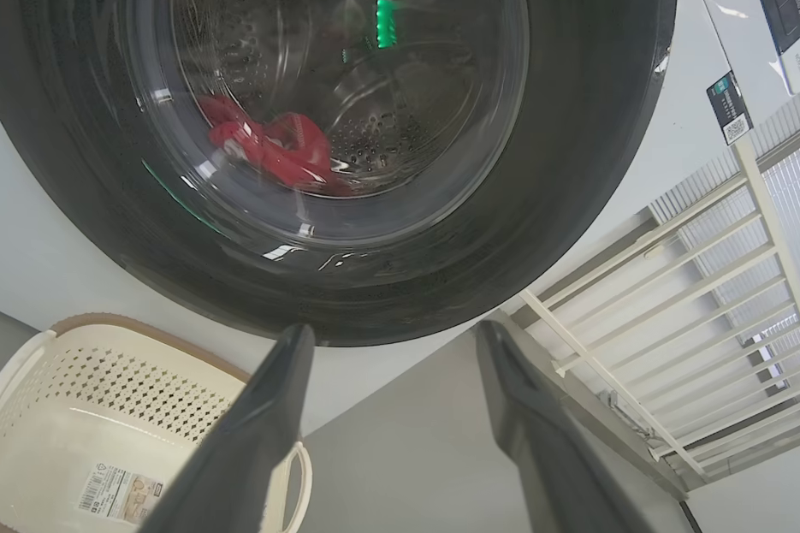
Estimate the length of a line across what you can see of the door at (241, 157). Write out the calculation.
Physical size ≈ 46.5 cm
Edges: (22, 157), (633, 157)
Size in the image = 633 - 22 = 611 px
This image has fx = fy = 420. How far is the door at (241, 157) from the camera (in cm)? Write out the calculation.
Distance = focal length * physical size / size in the image = 420 * 46.5 / 611 = 32.0 cm
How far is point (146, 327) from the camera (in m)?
0.437
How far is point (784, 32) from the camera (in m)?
0.324
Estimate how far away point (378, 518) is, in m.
0.688
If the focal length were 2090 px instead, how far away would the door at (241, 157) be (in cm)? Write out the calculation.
Distance = focal length * physical size / size in the image = 2090 * 46.5 / 611 = 159.1 cm
